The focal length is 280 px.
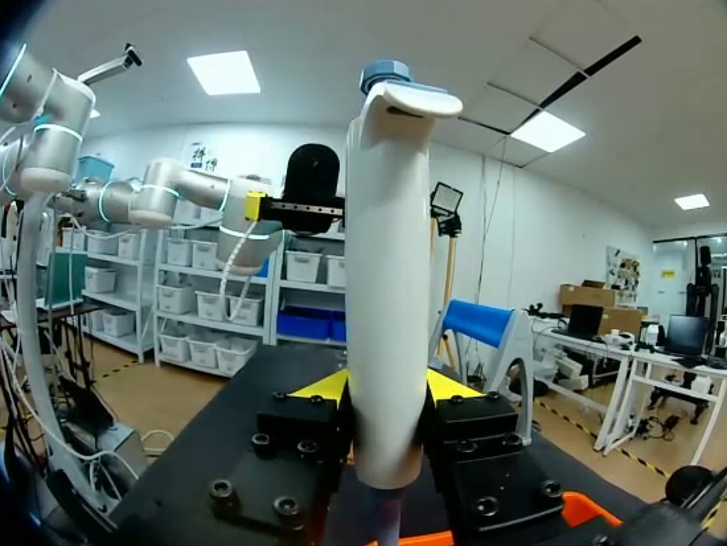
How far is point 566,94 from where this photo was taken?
1406mm

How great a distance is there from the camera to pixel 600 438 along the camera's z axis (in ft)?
3.613

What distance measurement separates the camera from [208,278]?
2508mm

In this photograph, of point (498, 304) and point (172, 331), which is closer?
point (172, 331)

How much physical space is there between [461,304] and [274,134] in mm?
2854

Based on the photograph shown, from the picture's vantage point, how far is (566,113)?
163.7 centimetres

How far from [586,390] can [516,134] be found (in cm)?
291.8

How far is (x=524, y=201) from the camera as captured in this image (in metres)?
2.937

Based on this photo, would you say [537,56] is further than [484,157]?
No

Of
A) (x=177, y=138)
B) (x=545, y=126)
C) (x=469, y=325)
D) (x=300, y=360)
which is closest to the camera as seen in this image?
(x=469, y=325)

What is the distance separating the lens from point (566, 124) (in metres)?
1.777

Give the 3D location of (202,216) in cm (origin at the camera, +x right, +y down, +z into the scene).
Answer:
(-142.1, -48.9, 212.5)

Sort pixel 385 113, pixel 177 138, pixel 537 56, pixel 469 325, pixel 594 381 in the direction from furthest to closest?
1. pixel 177 138
2. pixel 594 381
3. pixel 537 56
4. pixel 469 325
5. pixel 385 113

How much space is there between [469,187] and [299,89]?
2067mm

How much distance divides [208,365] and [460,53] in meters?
3.117

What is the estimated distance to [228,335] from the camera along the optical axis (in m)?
2.379

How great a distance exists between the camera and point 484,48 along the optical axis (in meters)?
1.270

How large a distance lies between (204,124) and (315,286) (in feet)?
7.974

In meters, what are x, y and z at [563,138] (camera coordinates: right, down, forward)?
(1.945, -1.351, 1.988)

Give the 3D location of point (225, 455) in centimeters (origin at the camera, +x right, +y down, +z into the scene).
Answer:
(-22.7, 28.6, 33.2)

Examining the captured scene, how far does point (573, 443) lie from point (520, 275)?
206.4 centimetres

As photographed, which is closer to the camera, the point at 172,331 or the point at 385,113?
the point at 385,113

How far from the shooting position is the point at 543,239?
2960 mm
